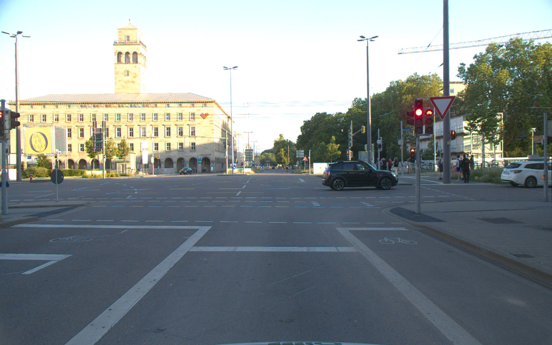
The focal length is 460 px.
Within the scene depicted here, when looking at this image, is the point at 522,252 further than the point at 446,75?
No

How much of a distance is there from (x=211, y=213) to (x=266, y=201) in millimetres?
4919

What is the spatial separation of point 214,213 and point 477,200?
11493 mm

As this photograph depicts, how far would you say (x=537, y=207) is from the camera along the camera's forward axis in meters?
15.8

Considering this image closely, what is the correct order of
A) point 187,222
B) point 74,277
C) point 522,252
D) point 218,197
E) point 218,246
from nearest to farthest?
point 74,277
point 522,252
point 218,246
point 187,222
point 218,197

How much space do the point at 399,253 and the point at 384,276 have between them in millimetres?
1844

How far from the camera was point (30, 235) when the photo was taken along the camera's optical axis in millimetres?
10266

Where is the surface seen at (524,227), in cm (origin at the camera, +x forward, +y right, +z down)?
(1170, 614, 138)

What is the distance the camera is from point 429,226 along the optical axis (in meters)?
11.7

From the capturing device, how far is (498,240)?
9294 millimetres

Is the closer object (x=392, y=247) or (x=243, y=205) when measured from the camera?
(x=392, y=247)

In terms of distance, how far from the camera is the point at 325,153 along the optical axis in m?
79.1

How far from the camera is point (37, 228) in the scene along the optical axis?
11.4m

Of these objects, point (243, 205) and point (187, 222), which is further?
point (243, 205)

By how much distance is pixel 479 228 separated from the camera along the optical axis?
11166mm

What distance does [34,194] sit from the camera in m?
26.7

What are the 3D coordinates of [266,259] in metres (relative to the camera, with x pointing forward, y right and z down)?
(7.90, -0.24, 1.46)

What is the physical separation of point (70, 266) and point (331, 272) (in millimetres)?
4048

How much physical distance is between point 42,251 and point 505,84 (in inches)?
3275

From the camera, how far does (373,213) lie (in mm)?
15593

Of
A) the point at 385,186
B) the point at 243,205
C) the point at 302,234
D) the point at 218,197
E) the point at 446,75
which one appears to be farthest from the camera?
the point at 446,75

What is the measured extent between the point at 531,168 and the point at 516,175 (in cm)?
94

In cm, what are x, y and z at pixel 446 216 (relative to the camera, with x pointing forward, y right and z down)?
(1414, 506, 136)
